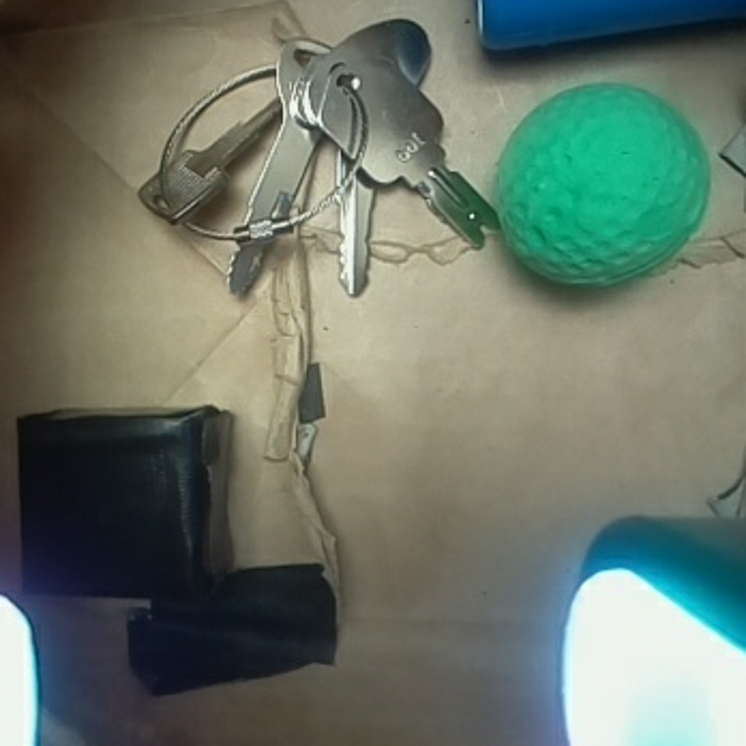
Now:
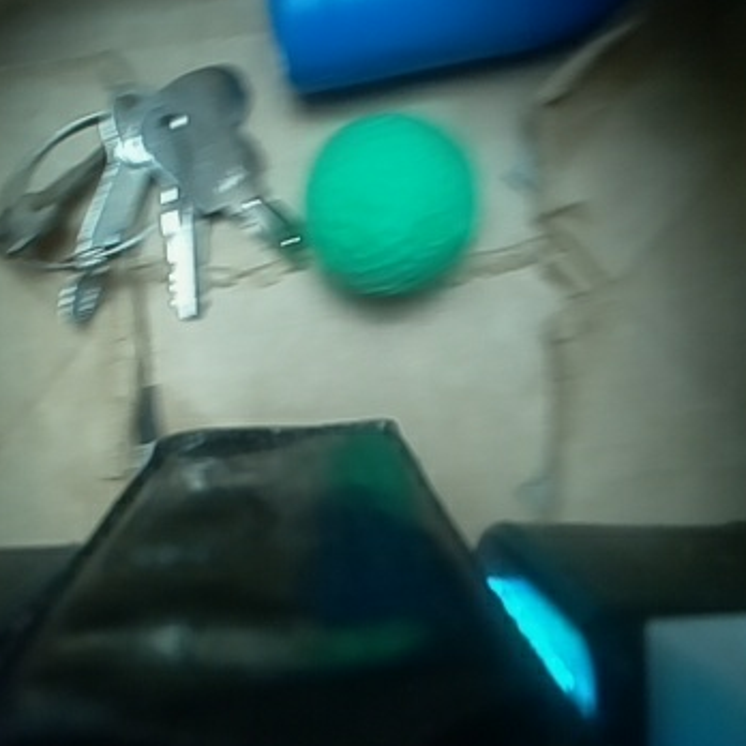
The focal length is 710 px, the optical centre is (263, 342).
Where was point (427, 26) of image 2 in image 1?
out of view
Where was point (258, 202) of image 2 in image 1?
[433, 173]
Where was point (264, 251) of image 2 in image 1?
[440, 227]
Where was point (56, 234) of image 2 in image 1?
[220, 198]
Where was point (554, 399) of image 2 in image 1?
out of view
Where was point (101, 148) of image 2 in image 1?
[270, 108]
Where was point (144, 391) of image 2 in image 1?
[307, 369]
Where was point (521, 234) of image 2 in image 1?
[732, 224]
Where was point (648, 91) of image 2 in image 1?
out of view
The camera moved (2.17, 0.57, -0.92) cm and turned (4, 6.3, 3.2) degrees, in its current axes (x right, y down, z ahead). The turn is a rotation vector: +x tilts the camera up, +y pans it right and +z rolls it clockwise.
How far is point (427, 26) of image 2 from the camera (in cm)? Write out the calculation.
Same point in image 1: out of view, so can't triangulate
Depth by eye ~ 15.8 cm
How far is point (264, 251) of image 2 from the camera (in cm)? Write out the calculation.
Same point in image 1: (440, 227)
Lens distortion: small
With the camera's turn undone = (440, 227) rotated by (-4, -6.3, -3.2) degrees = (353, 272)
Parallax in x = 353 - 264 = 89 px
Pixels from centre = 353 - 263 = 90 px
Depth = (focal length * move right - pixels from centre * move ahead) / parallax = (710 * 2.17 - 90 * (-0.92)) / 89 = (1540.7 - (-82.8)) / 89 = 1623.5 / 89 = 18.2 cm
